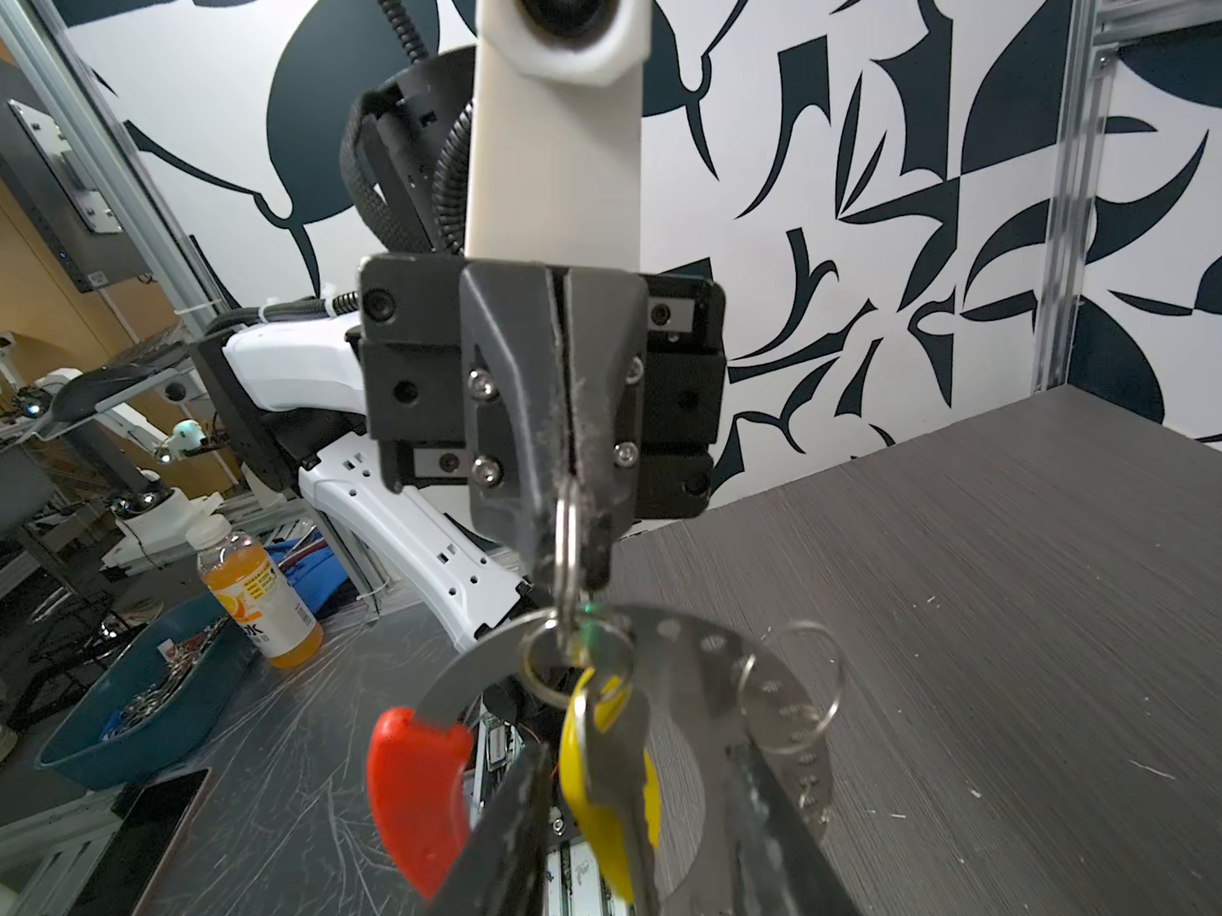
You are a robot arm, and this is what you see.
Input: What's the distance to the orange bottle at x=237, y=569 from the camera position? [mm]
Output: I'd say 622 mm.
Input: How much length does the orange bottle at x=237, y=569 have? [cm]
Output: I'd guess 20.1 cm.
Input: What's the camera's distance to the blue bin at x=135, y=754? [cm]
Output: Estimated at 56.4 cm.
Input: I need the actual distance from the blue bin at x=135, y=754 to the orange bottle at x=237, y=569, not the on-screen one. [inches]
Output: My estimate is 7.5 in.
